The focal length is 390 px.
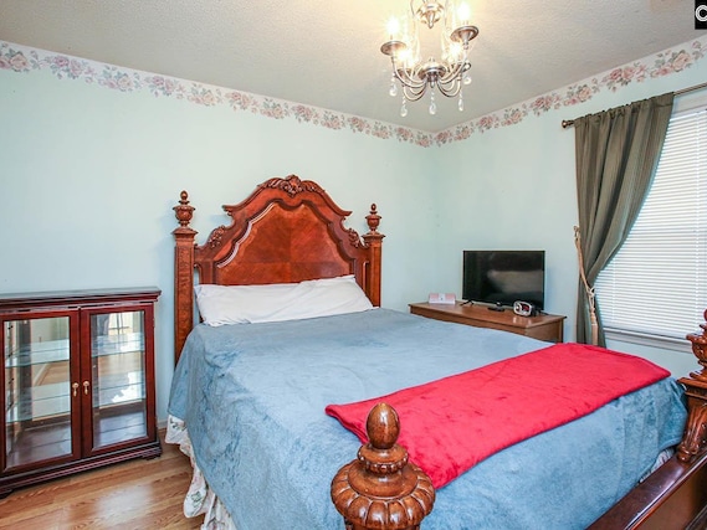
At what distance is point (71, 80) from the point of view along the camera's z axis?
247cm

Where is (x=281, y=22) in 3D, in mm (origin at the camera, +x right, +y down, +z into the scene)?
(-388, -1305, 2107)

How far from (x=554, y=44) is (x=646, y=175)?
3.37 feet

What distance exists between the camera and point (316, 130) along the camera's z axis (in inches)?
133

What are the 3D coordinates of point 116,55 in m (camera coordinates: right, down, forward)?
(-1.49, -1.32, 2.45)

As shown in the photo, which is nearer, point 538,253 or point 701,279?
point 701,279

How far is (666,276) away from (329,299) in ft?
7.38

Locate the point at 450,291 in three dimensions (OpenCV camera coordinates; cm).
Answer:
(99, 26, 399)

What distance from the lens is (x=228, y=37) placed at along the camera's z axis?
2.25 m

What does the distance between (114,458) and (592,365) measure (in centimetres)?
257

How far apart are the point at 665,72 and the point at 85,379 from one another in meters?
3.97

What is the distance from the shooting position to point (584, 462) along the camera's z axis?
41.4 inches

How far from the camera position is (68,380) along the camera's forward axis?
86.1 inches

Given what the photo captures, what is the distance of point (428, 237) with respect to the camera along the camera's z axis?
4.07 meters

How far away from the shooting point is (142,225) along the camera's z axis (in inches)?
106

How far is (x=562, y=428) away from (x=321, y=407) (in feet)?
2.30

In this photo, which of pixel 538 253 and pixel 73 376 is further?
pixel 538 253

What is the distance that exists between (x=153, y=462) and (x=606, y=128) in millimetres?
3646

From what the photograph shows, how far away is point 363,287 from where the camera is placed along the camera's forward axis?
349cm

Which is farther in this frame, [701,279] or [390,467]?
[701,279]

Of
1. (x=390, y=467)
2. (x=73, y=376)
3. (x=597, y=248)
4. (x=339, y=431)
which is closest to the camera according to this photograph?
(x=390, y=467)

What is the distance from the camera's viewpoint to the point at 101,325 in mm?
2293

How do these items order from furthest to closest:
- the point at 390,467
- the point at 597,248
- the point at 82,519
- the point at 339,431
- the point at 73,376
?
the point at 597,248 → the point at 73,376 → the point at 82,519 → the point at 339,431 → the point at 390,467
